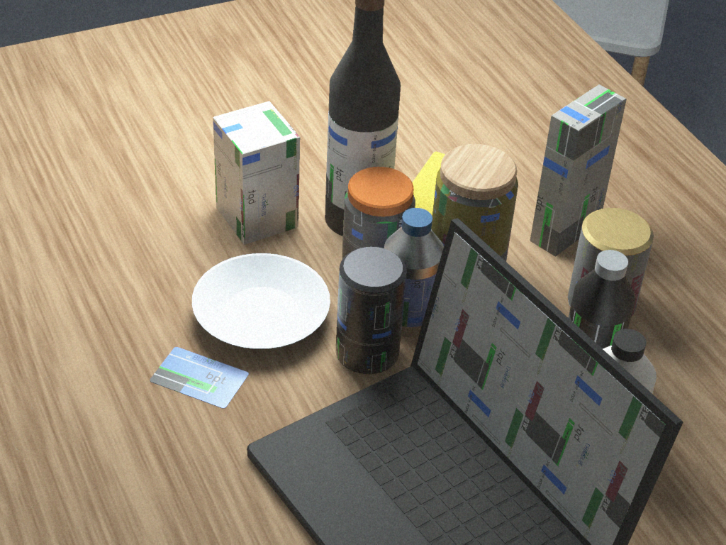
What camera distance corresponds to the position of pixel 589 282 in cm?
131.8

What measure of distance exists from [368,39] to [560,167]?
252mm

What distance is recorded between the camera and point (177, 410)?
4.370 ft

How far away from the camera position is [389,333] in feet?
4.410

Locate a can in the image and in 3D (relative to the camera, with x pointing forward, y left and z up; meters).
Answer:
[370,309], at (1.313, -0.007, -0.036)

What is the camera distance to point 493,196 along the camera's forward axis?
4.526ft

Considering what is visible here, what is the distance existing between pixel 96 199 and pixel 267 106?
0.774 ft

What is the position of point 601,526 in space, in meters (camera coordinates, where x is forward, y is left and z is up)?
(1.194, -0.211, -0.224)

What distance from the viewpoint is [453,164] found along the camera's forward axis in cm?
139.9

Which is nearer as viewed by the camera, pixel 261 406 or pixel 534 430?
pixel 534 430

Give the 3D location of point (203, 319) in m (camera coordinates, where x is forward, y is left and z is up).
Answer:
(1.397, 0.165, -0.049)

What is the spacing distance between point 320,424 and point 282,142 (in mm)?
321

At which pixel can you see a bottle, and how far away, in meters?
(360, 110), 1.414 meters

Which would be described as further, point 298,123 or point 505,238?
point 298,123

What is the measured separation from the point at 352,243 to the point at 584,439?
383mm

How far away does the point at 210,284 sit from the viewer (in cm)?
144.1

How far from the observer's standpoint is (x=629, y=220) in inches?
55.43

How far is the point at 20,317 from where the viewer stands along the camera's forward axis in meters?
1.417

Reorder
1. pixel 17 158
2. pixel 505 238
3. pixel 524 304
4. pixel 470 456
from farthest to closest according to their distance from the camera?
pixel 17 158, pixel 505 238, pixel 470 456, pixel 524 304
